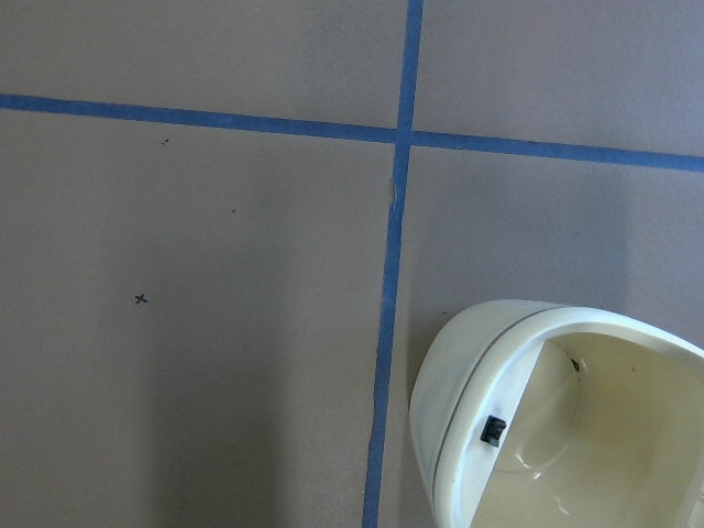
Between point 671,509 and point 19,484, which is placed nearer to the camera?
point 671,509

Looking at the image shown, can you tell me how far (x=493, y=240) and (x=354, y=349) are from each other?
121 mm

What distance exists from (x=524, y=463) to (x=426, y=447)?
0.132m

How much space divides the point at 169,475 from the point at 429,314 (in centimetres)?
20.8

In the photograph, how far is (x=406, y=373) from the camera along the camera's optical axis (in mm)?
350

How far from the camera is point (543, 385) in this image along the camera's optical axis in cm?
34.5

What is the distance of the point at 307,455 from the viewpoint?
34.8 cm

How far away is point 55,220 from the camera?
34.1 centimetres

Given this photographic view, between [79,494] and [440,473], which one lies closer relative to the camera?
[440,473]

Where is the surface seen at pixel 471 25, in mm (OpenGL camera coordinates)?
(81, 163, -350)

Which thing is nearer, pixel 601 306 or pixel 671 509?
pixel 671 509

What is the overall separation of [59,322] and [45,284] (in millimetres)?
28

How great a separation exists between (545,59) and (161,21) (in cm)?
26.3

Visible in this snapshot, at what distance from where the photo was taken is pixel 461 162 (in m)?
0.350

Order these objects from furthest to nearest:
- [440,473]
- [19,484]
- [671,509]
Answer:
1. [19,484]
2. [671,509]
3. [440,473]

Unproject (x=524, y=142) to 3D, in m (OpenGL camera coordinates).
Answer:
(0.118, 0.083, -0.351)

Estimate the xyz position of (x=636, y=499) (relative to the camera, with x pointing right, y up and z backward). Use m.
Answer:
(0.161, -0.135, -0.288)

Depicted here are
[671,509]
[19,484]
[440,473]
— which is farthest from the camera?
[19,484]

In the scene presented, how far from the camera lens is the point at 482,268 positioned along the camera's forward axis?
1.152 feet

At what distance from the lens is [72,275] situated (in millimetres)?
342

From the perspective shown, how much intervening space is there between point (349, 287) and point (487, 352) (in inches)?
5.63

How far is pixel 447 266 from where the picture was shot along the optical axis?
35.0 centimetres

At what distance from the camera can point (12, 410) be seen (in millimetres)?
341
